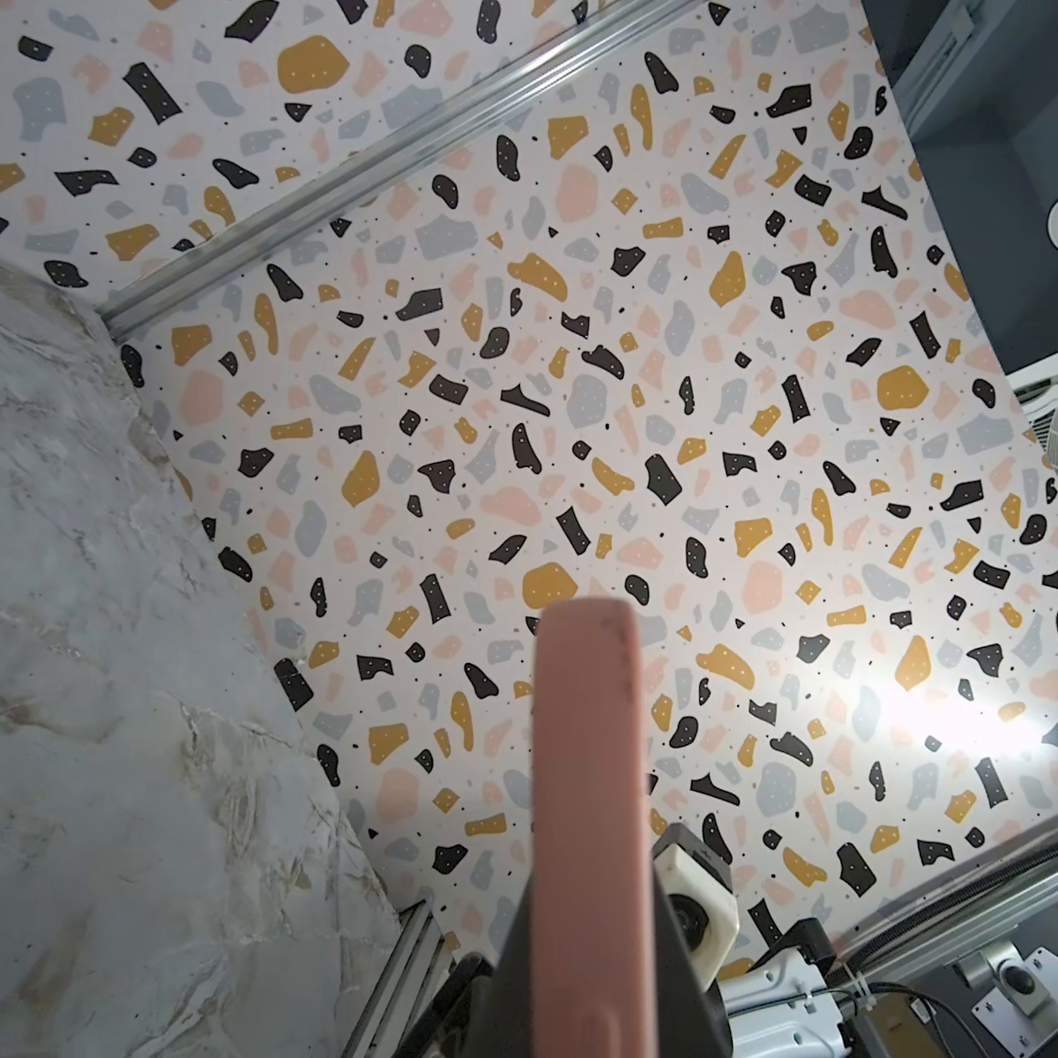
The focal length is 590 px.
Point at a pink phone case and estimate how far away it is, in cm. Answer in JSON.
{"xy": [594, 957], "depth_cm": 6.3}
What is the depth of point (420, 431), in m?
0.715
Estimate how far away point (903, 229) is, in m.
0.740
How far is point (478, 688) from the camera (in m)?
0.718
